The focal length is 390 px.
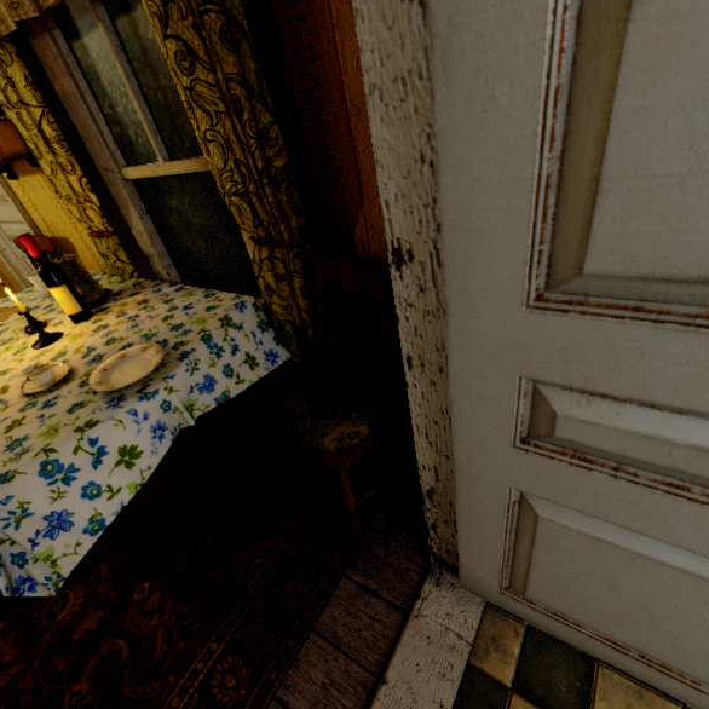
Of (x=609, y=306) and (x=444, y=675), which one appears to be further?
(x=444, y=675)

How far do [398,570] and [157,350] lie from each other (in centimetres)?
135

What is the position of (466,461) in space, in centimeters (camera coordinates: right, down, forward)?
(29, 28, 100)

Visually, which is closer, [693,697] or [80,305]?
[693,697]

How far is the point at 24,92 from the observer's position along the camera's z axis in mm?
1848

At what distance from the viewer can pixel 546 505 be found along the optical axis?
96 centimetres

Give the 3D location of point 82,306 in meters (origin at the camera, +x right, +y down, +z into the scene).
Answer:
(-1.45, -0.25, 2.02)

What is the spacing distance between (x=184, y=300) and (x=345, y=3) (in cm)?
144

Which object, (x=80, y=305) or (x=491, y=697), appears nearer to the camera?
(x=491, y=697)

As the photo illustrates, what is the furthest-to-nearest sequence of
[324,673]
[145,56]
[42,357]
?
1. [42,357]
2. [145,56]
3. [324,673]

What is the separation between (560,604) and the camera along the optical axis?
117cm

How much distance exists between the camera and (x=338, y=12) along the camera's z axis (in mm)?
1114

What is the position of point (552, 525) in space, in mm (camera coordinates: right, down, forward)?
(490, 426, 973)

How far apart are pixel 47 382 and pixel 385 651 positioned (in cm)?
169

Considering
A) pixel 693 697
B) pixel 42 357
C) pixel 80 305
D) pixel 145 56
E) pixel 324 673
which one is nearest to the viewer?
pixel 693 697

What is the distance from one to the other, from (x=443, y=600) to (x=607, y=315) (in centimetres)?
130

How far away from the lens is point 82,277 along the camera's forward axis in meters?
2.11

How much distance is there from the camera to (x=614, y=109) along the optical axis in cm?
46

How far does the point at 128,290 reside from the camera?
7.47ft

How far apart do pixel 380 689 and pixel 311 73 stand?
79.9 inches

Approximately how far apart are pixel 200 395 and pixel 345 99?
1.20 metres

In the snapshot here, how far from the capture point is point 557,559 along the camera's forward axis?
1047 mm

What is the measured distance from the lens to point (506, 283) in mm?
657
